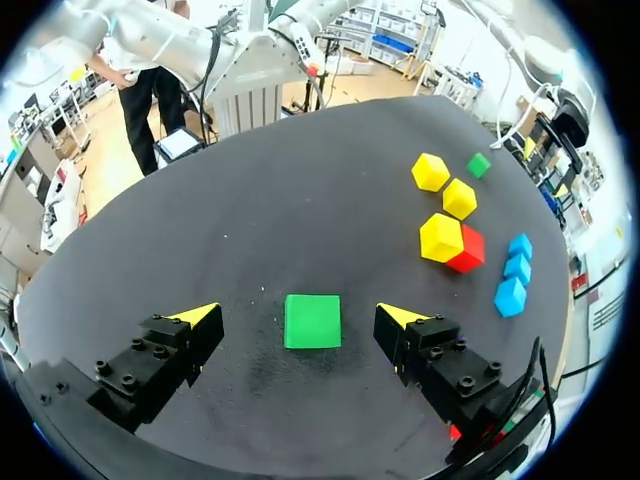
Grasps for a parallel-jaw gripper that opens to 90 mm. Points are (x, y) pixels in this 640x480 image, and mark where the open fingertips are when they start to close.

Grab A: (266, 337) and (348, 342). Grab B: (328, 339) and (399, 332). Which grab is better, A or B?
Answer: A

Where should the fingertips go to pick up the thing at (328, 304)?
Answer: [[267, 324], [347, 324]]

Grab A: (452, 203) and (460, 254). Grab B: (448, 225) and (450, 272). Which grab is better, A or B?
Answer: B

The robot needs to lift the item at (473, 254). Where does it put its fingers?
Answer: [[412, 229], [478, 268]]

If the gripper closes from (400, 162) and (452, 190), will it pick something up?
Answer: No

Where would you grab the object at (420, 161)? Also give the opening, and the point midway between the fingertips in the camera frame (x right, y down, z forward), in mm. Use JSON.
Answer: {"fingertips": [[416, 157], [432, 195]], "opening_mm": 61, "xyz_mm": [134, -66, 208]}

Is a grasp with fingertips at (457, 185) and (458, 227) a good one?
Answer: Yes

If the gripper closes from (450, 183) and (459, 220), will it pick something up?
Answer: Yes

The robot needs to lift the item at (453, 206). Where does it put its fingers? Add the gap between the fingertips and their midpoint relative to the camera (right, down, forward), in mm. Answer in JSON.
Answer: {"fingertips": [[433, 194], [477, 223]], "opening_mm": 69, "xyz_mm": [166, -26, 190]}

